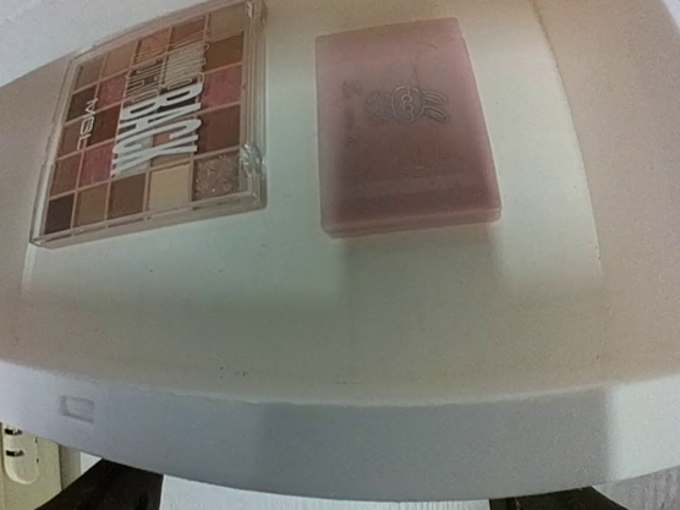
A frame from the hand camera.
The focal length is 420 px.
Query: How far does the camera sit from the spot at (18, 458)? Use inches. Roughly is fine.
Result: Roughly 8 in.
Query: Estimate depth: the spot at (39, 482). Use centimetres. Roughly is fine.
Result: Around 23 cm.
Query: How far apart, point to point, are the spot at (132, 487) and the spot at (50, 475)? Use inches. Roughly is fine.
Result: Just about 11 in.
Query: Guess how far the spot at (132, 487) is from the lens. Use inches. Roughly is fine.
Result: I'd say 3 in.
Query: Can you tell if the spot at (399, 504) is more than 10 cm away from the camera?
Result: yep
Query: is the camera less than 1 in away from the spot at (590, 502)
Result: nope
